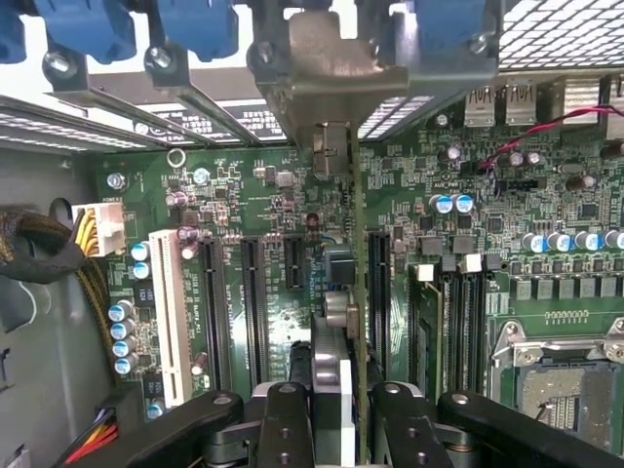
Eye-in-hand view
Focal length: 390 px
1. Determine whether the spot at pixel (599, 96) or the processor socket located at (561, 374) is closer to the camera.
Looks like the spot at pixel (599, 96).
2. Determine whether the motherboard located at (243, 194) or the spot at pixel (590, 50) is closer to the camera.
Looks like the spot at pixel (590, 50).
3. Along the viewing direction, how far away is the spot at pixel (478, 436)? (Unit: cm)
Roughly 8.7 centimetres from the viewpoint.
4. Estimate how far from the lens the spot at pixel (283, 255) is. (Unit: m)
The depth is 0.190 metres.
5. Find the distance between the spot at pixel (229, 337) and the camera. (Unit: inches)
I'd estimate 7.6 inches.
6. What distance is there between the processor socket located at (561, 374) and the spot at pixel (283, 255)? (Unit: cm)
That's roughly 15.4 centimetres.
